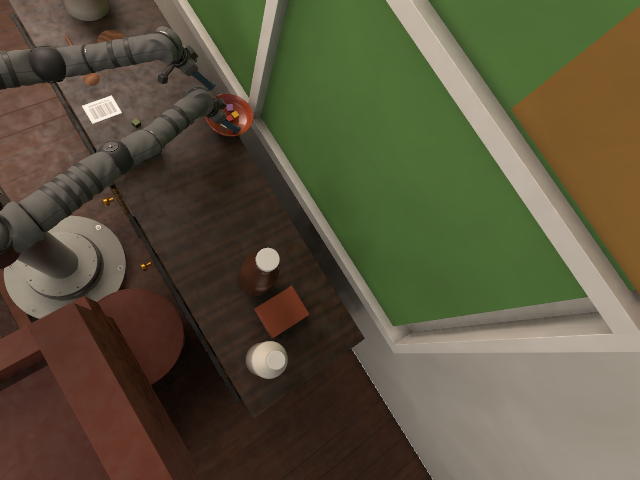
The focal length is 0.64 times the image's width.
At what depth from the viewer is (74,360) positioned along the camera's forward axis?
1.188 metres

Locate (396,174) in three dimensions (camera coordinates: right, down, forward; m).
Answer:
(0.206, -0.177, 1.123)

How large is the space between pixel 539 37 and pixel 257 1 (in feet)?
3.078

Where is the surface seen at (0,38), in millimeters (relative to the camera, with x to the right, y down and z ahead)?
(-1788, -1128, 2331)

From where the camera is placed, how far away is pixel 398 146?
1058mm

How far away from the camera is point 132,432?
1.180 meters

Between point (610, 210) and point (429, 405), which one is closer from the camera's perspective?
point (610, 210)

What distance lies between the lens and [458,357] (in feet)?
4.707

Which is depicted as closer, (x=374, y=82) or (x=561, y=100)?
(x=561, y=100)

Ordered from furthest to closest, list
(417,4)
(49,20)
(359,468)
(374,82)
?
(359,468) > (49,20) > (374,82) > (417,4)

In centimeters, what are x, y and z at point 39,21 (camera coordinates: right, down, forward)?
(-103.7, -80.8, 154.0)

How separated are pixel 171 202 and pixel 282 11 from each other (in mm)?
738

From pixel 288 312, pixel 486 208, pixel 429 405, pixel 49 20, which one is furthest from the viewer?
pixel 429 405

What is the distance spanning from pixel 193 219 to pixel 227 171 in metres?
0.228

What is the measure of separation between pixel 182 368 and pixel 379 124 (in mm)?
1670

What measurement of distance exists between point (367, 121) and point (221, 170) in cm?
68.1

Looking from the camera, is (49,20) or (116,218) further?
(116,218)

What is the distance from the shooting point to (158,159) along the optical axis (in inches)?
59.95

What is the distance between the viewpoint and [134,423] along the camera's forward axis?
1.187m

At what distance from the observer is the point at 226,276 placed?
1478mm

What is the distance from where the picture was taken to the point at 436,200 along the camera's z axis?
1.037 m

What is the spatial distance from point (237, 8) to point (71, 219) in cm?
140.9

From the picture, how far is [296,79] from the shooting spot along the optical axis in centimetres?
132.1
